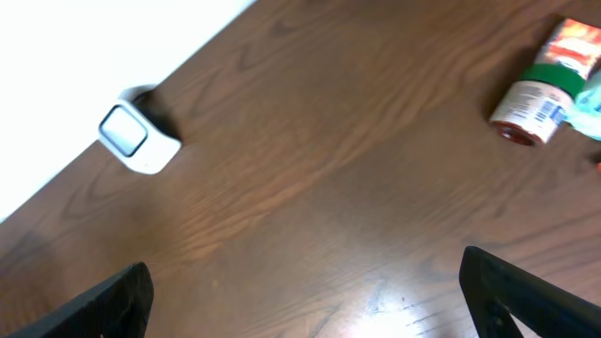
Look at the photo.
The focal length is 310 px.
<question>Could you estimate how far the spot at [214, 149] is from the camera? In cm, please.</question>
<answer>57.4 cm</answer>
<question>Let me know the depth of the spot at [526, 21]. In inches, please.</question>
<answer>16.7 in</answer>
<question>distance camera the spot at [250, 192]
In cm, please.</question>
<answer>54.3 cm</answer>
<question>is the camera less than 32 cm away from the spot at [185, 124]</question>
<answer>no</answer>
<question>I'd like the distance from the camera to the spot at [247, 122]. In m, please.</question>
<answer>0.556 m</answer>
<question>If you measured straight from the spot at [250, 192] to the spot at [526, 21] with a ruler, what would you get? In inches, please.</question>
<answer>19.4 in</answer>
